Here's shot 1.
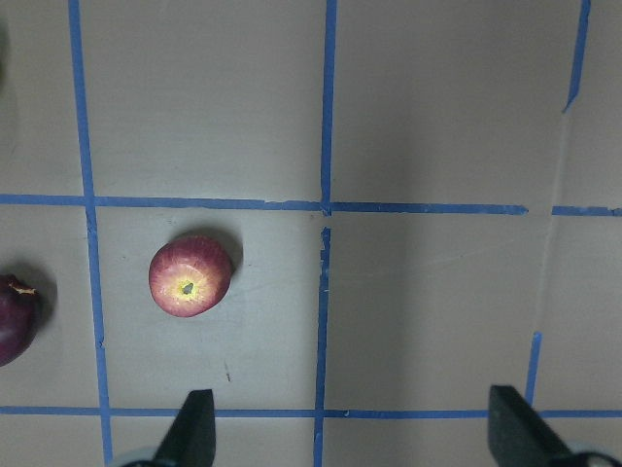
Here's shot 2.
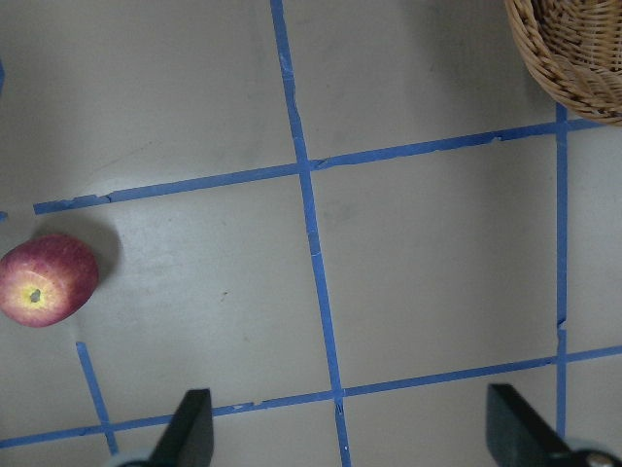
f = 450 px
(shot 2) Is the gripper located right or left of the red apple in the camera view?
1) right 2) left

1) right

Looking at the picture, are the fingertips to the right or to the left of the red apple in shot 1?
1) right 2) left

1) right

